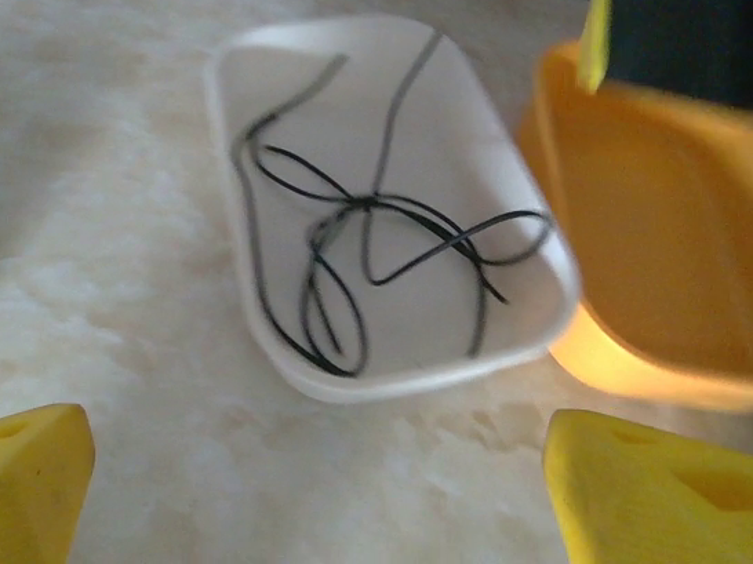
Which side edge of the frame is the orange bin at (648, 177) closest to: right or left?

right

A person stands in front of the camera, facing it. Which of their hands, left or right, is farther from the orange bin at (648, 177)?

right

